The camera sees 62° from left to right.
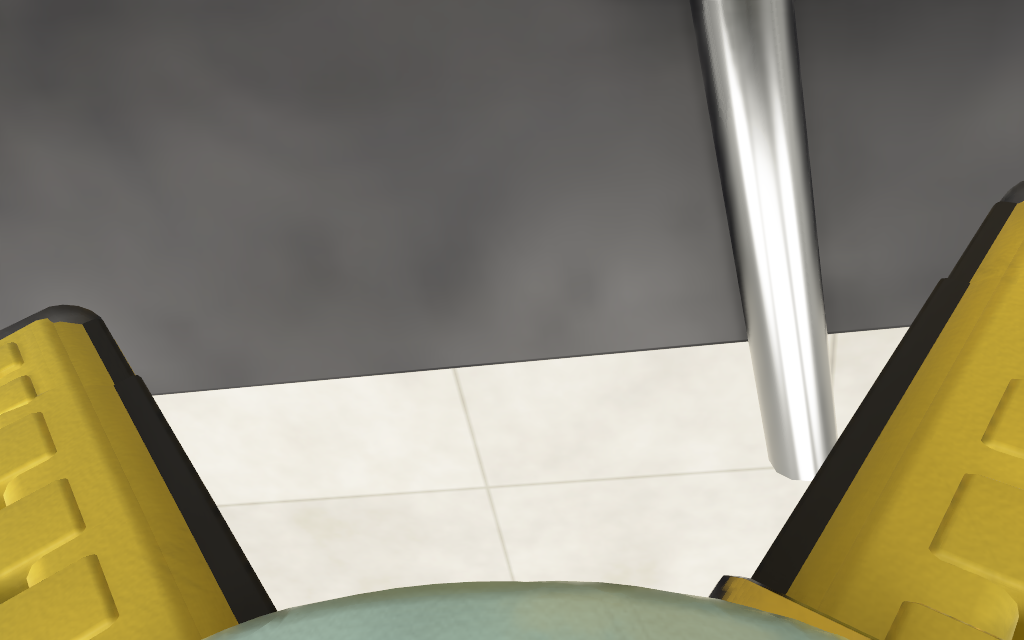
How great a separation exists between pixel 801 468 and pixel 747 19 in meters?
0.105

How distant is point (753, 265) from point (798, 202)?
15mm

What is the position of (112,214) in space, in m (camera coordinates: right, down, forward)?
(-0.085, -0.022, 0.182)

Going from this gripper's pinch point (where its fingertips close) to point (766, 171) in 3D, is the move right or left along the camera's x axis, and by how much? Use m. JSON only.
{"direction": "right", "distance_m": 0.041}

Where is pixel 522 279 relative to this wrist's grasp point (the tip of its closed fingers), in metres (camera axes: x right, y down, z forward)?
(-0.001, -0.011, 0.068)

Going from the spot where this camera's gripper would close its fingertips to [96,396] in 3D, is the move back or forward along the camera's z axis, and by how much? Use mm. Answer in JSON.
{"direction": "back", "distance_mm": 21}

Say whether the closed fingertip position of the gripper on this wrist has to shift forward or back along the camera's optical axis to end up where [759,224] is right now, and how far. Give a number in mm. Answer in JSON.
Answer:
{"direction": "forward", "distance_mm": 38}

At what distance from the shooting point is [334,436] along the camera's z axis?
1521 mm

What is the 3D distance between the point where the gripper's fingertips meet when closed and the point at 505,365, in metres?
1.278

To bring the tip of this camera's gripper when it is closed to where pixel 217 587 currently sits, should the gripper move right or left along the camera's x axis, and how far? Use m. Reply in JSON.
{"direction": "left", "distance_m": 0.029}

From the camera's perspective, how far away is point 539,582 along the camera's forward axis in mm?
46

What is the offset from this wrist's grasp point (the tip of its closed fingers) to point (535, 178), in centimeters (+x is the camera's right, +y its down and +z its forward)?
(0.1, -3.0, 5.2)

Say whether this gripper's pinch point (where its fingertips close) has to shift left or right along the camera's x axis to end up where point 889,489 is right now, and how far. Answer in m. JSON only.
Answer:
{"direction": "right", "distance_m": 0.027}

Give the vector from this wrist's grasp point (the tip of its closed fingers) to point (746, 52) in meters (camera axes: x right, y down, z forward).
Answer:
(0.034, -0.045, 0.018)

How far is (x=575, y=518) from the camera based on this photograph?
5.311ft

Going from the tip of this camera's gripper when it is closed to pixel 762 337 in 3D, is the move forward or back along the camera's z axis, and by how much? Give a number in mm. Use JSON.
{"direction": "forward", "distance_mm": 56}

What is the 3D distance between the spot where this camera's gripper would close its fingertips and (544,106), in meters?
0.060

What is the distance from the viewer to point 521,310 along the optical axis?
191 millimetres

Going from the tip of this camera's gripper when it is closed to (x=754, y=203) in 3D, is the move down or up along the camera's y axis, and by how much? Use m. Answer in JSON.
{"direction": "up", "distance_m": 0.023}
